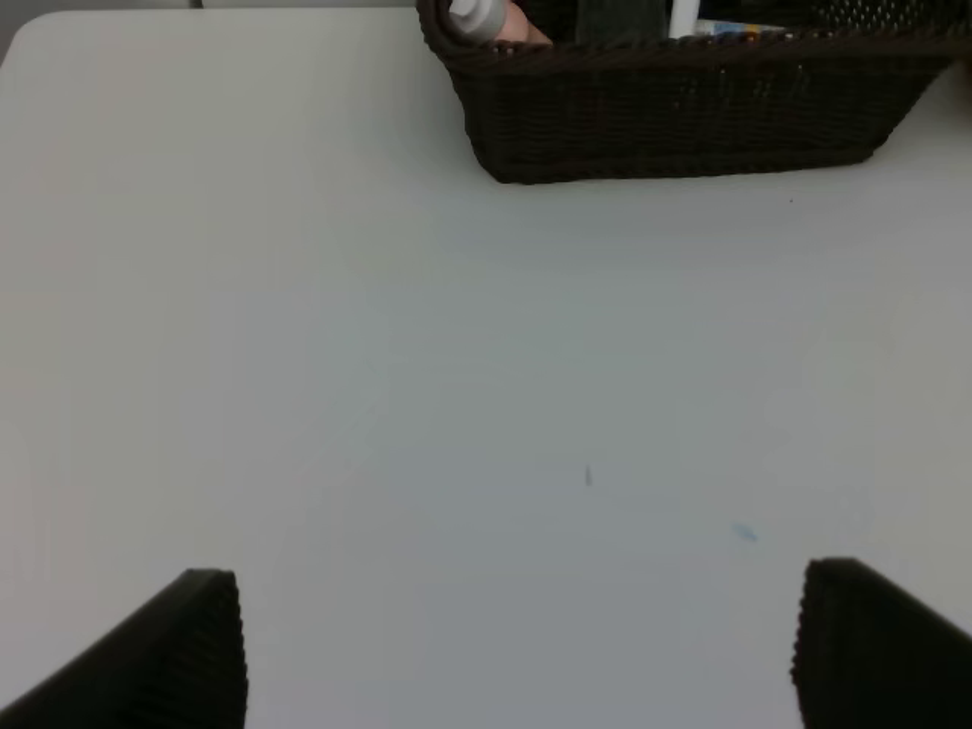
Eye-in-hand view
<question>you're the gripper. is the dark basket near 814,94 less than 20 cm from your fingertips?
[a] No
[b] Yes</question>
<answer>[a] No</answer>
